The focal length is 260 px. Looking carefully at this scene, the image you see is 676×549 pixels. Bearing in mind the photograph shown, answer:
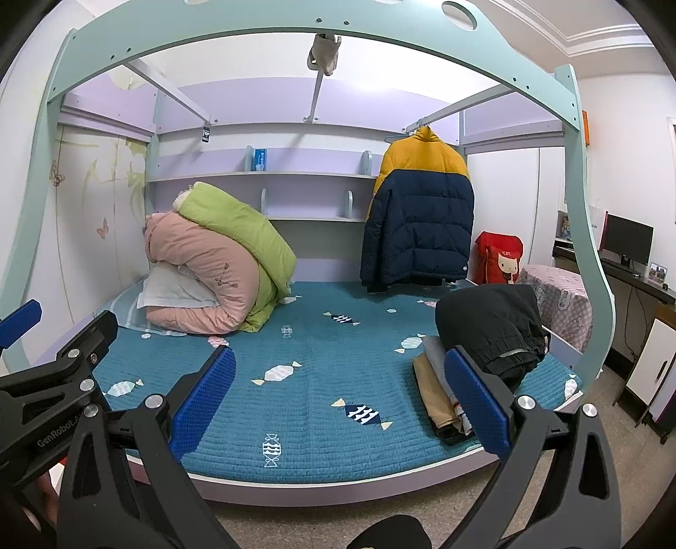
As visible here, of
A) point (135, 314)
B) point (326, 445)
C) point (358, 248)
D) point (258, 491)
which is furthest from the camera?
point (358, 248)

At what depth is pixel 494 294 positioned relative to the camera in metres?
0.575

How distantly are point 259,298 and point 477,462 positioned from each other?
0.950m

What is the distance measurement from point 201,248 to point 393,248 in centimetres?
82.5

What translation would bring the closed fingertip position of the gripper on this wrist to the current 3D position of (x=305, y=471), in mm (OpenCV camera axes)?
(-69, 372, 294)

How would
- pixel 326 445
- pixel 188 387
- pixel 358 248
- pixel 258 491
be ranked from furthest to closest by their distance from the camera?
pixel 358 248 → pixel 326 445 → pixel 258 491 → pixel 188 387

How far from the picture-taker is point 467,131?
1.274 m

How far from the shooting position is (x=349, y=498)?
43.1 centimetres

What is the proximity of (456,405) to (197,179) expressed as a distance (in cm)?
153.0

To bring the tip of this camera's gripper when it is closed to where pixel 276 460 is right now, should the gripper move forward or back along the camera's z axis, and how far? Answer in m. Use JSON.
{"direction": "forward", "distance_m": 0.312}

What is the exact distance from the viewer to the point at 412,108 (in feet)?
4.182

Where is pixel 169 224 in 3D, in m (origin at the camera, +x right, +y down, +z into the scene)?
(-0.649, -0.196, 0.836)

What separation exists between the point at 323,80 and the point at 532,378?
172.6 cm

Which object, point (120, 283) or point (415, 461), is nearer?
point (415, 461)

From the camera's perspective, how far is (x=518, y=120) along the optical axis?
0.820 m

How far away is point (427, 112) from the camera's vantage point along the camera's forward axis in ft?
4.224

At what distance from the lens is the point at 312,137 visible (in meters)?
1.297

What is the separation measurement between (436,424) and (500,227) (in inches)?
65.95

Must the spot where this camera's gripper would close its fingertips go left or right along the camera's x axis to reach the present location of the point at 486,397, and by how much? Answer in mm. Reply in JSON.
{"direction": "right", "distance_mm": 49}

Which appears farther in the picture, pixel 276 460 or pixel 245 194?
pixel 245 194

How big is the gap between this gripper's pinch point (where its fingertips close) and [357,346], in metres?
0.811

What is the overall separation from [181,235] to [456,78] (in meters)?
1.852

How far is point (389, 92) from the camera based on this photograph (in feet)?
4.031

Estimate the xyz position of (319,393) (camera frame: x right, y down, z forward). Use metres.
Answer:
(-0.052, 0.327, 0.667)

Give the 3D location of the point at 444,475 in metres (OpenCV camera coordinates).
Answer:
(0.275, 0.513, 0.476)

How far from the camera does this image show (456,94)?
4.150ft

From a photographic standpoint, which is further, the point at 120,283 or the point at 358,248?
the point at 358,248
